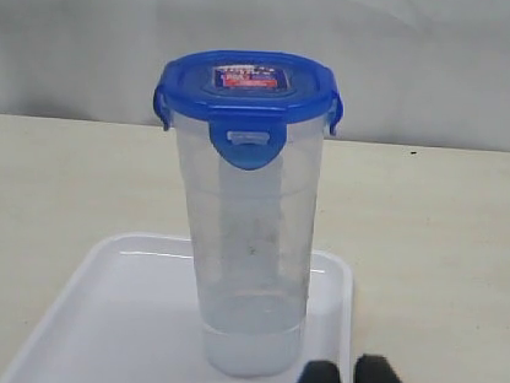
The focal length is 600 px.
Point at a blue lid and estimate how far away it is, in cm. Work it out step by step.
Pixel: (256, 92)
Opposite edges: (155, 109), (342, 109)
Span in pixels = 342 - 155 = 187 px
Actual span ≈ 9.0 cm
Depth = focal length · actual span / span in pixels = 600 · 9.0 / 187 = 28.9 cm
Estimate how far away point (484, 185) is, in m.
0.620
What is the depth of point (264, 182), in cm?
28.6
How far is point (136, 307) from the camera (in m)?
0.422
